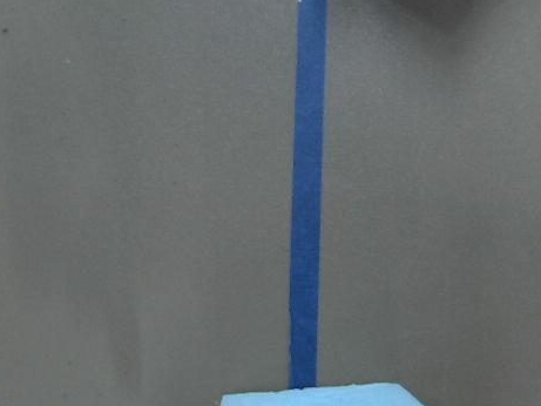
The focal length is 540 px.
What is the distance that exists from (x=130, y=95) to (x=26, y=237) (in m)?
0.062

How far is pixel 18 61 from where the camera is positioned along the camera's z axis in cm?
19.3

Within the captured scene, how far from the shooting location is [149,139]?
19.0 cm

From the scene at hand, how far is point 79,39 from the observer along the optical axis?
193mm

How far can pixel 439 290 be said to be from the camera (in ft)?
0.606

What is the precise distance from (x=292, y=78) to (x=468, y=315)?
101 mm

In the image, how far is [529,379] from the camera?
0.182m

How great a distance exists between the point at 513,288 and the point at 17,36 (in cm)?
19.5

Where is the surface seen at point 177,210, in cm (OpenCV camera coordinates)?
(-3.2, 0.3, 18.8)

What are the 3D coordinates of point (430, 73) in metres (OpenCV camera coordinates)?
(0.055, -0.045, 0.190)

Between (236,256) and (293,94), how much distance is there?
60mm

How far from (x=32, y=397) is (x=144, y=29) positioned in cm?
13.5

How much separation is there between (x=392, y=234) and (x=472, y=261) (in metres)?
0.028

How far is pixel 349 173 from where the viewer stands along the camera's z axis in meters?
0.188

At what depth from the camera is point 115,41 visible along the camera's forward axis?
192 millimetres

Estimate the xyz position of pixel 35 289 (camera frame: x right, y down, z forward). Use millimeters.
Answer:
(-83, 30, 187)

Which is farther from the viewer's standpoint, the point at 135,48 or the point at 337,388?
the point at 135,48

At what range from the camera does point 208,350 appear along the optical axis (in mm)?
184

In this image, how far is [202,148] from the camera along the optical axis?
7.45 inches

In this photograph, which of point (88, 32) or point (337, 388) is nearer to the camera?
point (337, 388)
